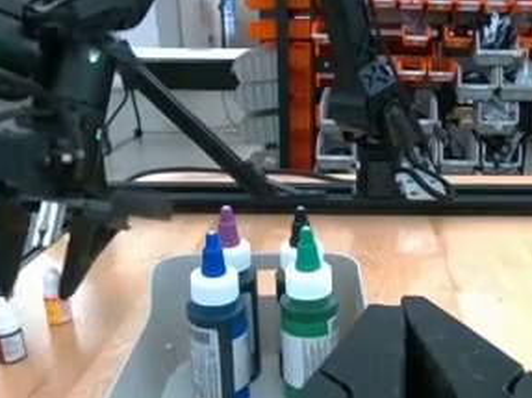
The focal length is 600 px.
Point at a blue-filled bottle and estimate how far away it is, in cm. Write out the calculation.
Location: (217, 323)
Edges: (190, 330), (248, 326)
Apparent span = √((248 - 190)² + (330 - 326)²) = 58 px
Actual span ≈ 3.3 cm
Depth = focal length · actual span / apparent span = 600 · 3.3 / 58 = 34.1 cm
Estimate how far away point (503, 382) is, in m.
0.072
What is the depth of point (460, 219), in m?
0.724
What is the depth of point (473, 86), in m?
2.192
